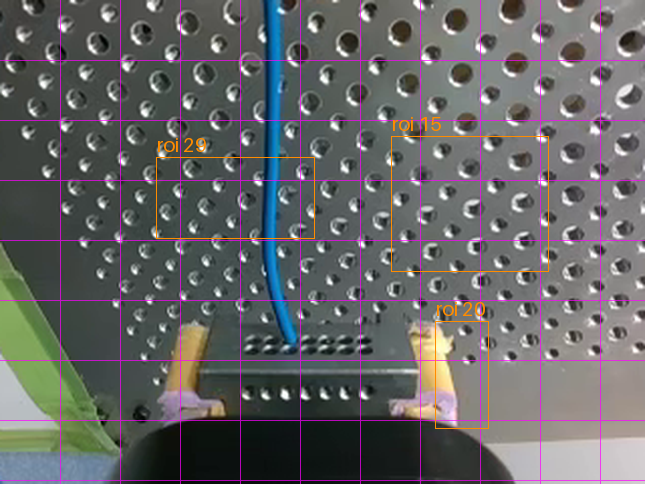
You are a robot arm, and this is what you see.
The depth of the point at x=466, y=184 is 0.265 metres.
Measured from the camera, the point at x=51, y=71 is 0.257 metres away.
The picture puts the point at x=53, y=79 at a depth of 0.260 metres.
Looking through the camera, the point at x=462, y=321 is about 0.305 metres away.
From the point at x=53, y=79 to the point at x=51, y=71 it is 0.004 metres.
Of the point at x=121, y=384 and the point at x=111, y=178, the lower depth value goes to the point at x=111, y=178.
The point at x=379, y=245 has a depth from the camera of 0.287 metres.
